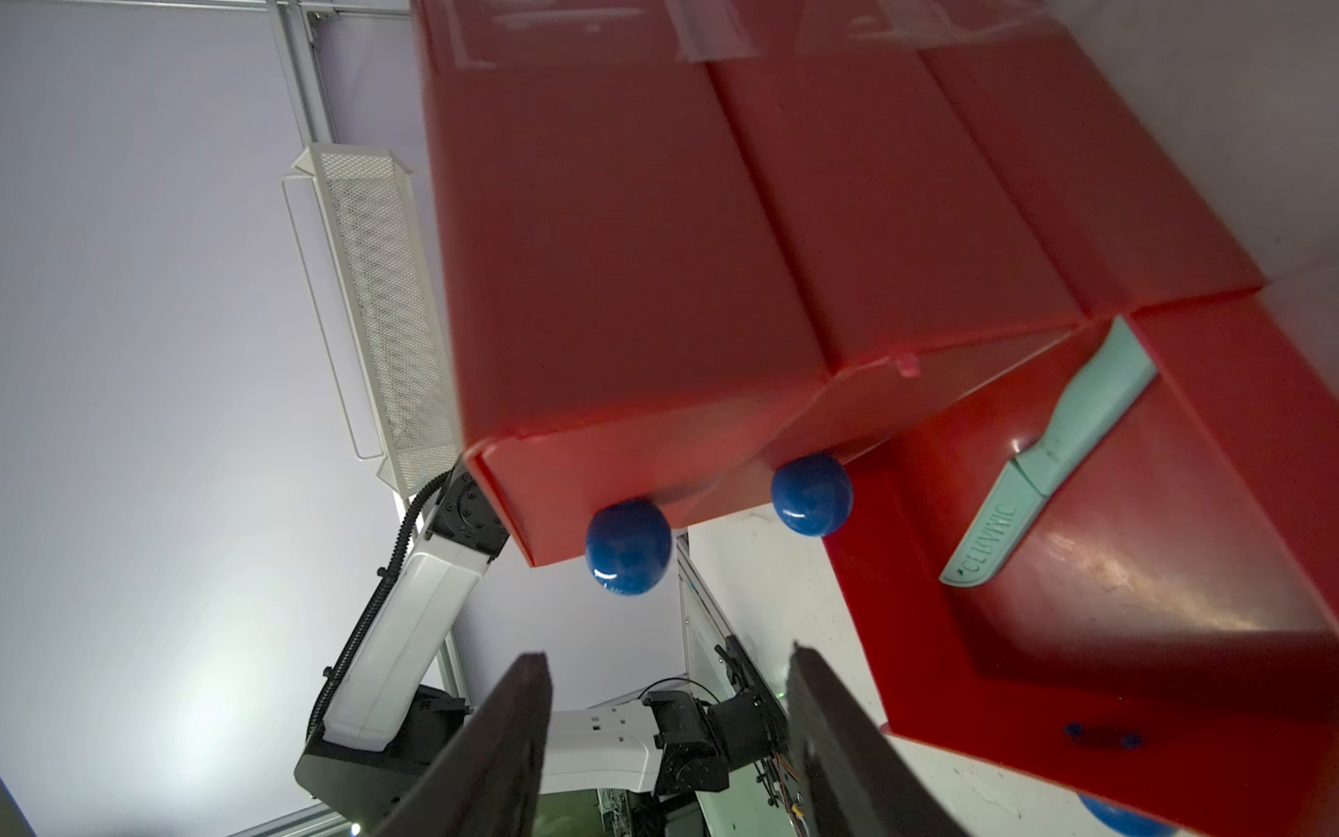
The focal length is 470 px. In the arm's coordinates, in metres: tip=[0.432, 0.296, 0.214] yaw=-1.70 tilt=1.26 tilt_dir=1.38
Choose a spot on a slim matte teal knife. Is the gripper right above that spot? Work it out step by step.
Slim matte teal knife: pixel (1118, 373)
Going straight down, the gripper lands at: (1254, 504)
Gap right in the picture ≈ -0.037 m
Gap up in the picture ≈ 0.030 m
Picture right, in the arm's axes = (cos(yaw), sin(yaw)) = (cos(-1.70), sin(-1.70)) = (-0.129, -0.992)
Picture up, in the arm's axes = (-sin(yaw), cos(yaw)) = (0.992, -0.129)
Move = gap right · picture right + gap up · picture up = -0.037 · (-0.129, -0.992) + 0.030 · (0.992, -0.129) = (0.035, 0.033) m
Goal = tip + move = (0.432, 0.296) + (0.035, 0.033) = (0.467, 0.329) m
Length of the move = √(0.035² + 0.033²) = 0.048 m
Lined up (within 0.02 m)? 0.048 ≥ 0.02, so no
